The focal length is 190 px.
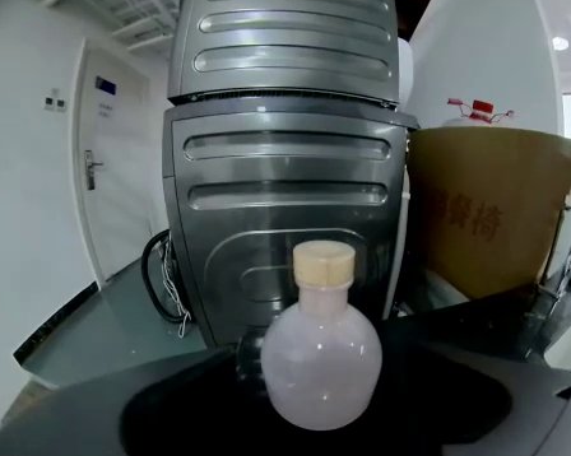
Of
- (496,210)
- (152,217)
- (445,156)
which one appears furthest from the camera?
(152,217)

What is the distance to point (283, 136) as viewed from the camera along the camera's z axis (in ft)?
1.157

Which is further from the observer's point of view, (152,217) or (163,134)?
(152,217)

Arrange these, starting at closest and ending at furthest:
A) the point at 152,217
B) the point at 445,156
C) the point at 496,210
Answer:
the point at 496,210, the point at 445,156, the point at 152,217

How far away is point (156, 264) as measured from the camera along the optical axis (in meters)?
1.509

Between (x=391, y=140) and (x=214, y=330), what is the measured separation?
0.614 m

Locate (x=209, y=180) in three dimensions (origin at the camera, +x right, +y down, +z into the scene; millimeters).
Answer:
(-145, -91, 367)

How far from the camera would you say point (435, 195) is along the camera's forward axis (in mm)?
476

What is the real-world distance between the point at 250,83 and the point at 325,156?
0.648 feet

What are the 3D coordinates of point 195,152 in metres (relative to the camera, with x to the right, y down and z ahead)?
(-0.172, -0.143, 0.355)

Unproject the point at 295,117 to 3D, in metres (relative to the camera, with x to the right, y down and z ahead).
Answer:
(0.012, -0.206, 0.342)

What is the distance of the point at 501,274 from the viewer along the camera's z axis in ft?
0.848

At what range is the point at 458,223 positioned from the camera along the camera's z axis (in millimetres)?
392

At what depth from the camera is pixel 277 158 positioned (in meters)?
0.360

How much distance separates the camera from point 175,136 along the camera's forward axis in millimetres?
345

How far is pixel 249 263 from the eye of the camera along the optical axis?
41.0 centimetres

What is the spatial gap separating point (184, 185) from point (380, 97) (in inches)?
16.71

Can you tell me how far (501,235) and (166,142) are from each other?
2.391 feet

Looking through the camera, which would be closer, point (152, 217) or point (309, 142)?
point (309, 142)

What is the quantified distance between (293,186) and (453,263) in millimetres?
488

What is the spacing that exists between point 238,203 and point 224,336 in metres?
0.346

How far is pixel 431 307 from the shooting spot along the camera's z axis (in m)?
0.526
